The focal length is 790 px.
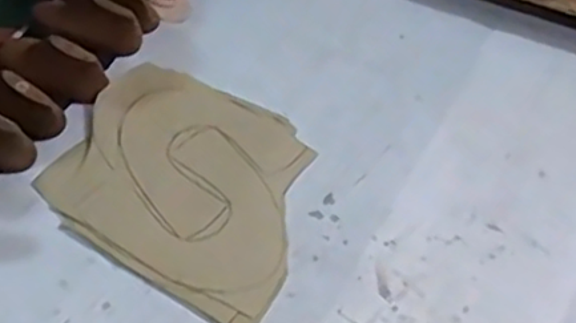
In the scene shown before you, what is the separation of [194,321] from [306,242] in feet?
0.408

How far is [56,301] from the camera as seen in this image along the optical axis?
2.229 ft

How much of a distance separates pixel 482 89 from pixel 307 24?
0.215 metres

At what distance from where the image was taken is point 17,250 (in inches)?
28.09

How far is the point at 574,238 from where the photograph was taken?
726 millimetres

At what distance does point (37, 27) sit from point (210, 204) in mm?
314

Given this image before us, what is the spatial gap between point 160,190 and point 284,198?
4.59 inches

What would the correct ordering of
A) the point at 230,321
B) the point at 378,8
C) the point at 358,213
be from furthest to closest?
the point at 378,8 > the point at 358,213 > the point at 230,321

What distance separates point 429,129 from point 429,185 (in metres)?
0.074

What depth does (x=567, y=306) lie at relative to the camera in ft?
2.222

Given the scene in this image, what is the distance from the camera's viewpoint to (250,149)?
0.778 meters

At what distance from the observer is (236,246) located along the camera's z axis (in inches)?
28.15

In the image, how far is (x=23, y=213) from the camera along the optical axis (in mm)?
739

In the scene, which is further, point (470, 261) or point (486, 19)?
point (486, 19)

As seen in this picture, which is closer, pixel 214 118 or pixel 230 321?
pixel 230 321

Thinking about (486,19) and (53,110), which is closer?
(53,110)

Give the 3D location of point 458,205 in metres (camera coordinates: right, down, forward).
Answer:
(0.161, 0.042, 0.749)

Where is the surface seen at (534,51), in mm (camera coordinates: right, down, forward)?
(275, -123, 883)

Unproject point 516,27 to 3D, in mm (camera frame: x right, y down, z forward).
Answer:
(263, -155, 911)

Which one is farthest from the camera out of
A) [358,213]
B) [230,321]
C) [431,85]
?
[431,85]

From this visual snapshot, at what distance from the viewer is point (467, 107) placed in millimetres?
820

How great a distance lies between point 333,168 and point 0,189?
32.1 centimetres

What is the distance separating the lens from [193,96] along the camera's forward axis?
817 millimetres
